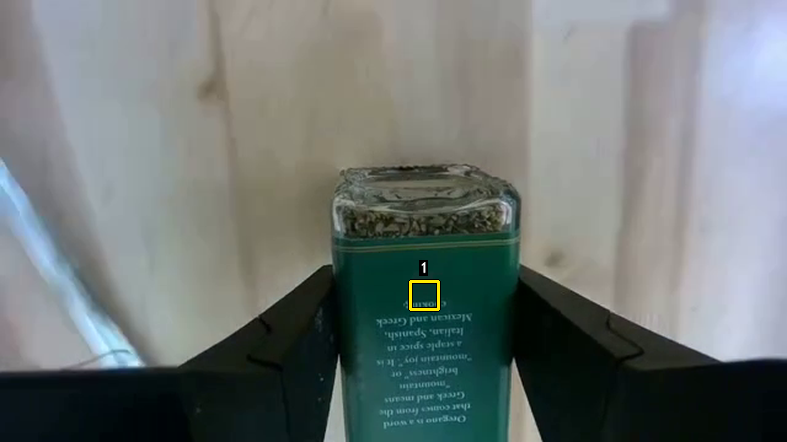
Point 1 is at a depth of 0.086 metres.
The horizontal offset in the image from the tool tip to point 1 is 0.003 metres left.
